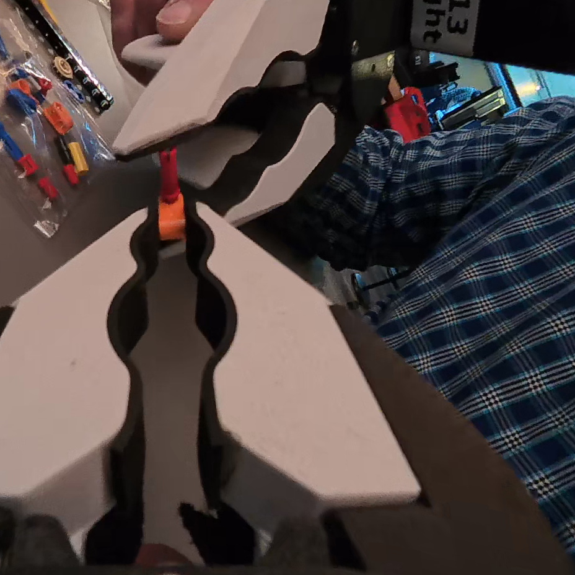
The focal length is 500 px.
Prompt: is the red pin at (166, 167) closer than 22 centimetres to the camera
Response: yes

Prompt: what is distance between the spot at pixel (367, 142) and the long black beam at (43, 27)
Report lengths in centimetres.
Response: Best guess: 27.0 centimetres.

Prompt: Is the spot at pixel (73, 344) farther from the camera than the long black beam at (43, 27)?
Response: no

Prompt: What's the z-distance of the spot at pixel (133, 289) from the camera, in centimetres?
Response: Somewhere near 9.6 centimetres.

